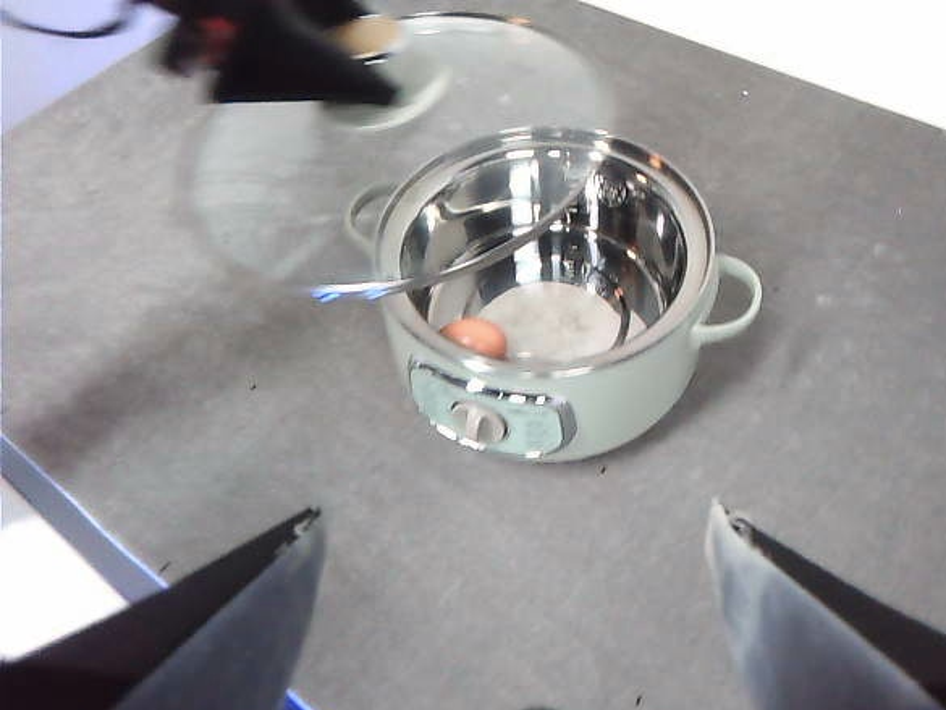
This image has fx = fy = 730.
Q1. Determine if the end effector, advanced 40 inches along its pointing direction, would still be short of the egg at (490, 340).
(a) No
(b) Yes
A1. a

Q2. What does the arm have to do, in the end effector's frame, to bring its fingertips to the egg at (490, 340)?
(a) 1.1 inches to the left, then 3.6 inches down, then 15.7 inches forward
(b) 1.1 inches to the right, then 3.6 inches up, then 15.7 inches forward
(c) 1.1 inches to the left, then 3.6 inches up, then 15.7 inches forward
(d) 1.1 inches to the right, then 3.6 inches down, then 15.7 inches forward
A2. a

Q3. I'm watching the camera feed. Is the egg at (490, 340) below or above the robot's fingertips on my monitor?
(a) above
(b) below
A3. a

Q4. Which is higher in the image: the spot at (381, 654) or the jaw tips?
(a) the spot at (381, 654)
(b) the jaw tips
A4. b

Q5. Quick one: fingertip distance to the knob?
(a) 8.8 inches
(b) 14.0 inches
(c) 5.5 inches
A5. b

